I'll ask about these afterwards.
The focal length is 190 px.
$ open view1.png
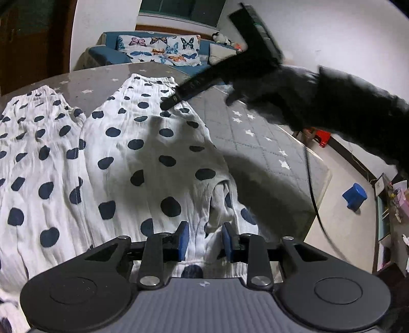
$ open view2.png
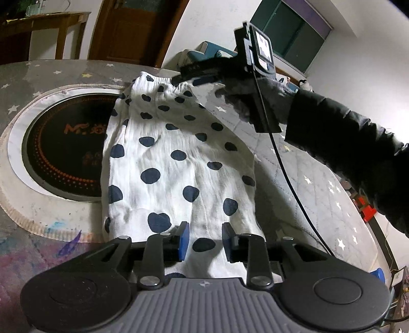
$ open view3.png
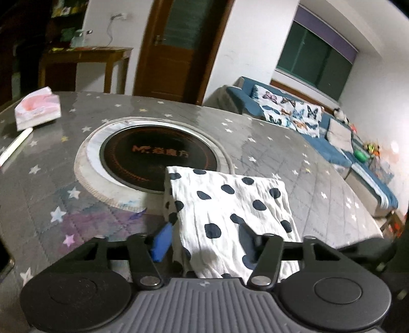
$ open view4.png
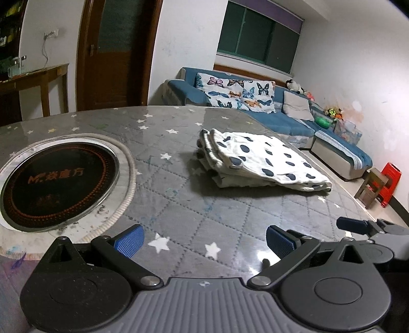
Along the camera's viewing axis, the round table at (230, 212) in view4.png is twenty-six centimetres out.
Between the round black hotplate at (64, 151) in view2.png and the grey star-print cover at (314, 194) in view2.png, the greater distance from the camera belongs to the grey star-print cover.
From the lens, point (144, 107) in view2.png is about twenty-eight centimetres away.
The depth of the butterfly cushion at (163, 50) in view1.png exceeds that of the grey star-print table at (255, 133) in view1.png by one hundred forty-six centimetres.
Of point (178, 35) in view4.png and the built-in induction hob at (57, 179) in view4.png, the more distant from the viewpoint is point (178, 35) in view4.png.
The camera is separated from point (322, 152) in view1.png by two hundred twenty centimetres.
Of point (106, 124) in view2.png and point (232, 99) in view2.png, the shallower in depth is point (106, 124) in view2.png.
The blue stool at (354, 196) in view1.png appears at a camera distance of one hundred forty-six centimetres.
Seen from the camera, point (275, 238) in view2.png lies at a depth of twenty-two centimetres.
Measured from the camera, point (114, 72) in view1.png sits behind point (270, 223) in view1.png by twenty-three centimetres.
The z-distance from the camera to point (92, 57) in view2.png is one hundred forty-nine centimetres.
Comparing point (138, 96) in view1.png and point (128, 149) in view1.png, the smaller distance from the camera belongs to point (128, 149) in view1.png.
